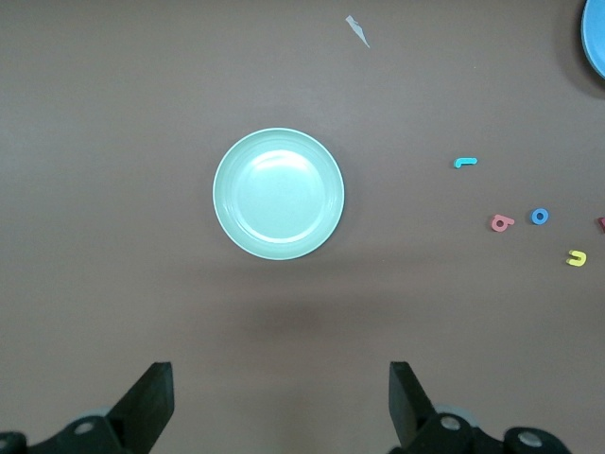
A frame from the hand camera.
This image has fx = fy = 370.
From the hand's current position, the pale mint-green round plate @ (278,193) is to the left.
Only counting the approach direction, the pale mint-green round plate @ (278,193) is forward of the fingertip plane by 16.4 in.
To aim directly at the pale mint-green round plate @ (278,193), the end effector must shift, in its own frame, up.
